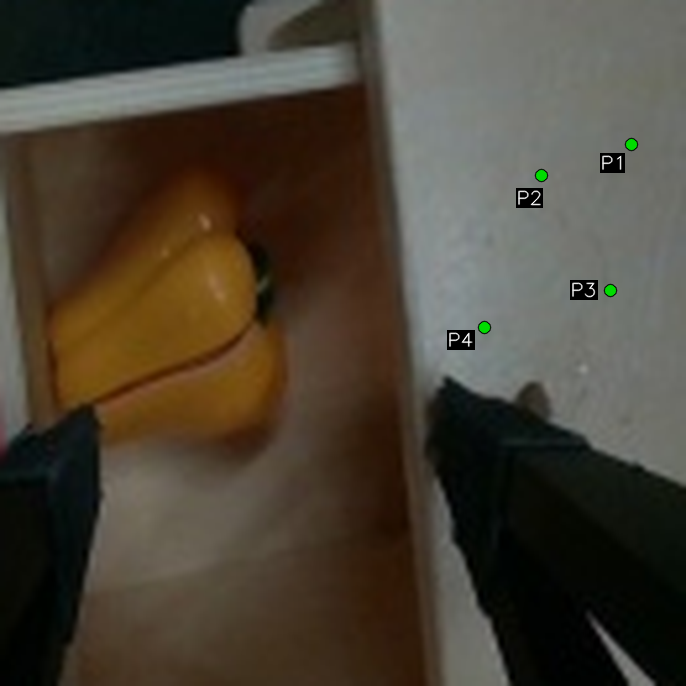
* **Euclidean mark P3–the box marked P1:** 2.2 centimeters.
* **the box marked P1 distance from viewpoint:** 17.0 centimeters.
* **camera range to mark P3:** 17.1 centimeters.
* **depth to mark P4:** 16.3 centimeters.
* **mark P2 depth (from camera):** 16.4 centimeters.
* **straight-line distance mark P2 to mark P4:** 2.5 centimeters.
